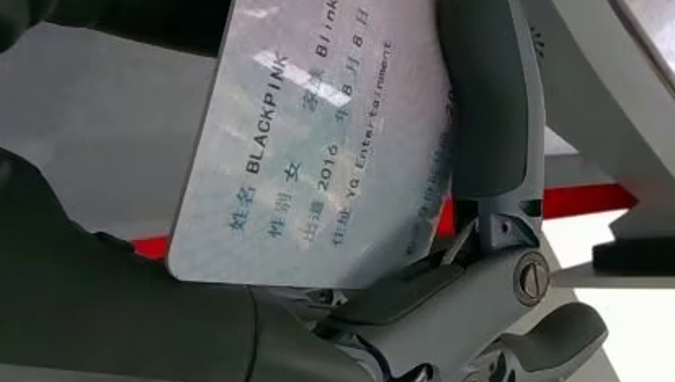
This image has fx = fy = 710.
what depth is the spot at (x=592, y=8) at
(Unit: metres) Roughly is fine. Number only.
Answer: 1.26
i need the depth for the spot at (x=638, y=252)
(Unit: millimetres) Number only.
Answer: 1047
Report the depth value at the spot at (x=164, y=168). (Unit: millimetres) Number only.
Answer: 2265
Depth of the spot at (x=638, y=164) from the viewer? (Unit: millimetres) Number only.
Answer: 1079
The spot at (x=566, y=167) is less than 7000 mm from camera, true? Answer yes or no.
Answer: Yes
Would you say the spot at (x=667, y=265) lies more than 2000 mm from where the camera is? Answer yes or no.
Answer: No
